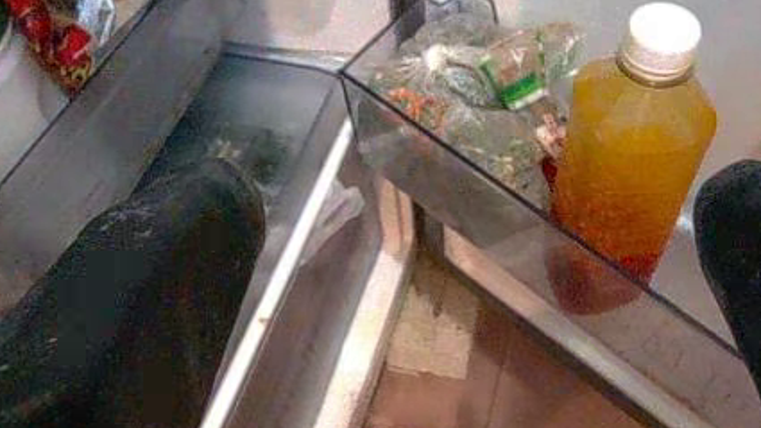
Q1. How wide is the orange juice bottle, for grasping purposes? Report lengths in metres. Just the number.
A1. 0.058

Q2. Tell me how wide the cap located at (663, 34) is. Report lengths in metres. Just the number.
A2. 0.026

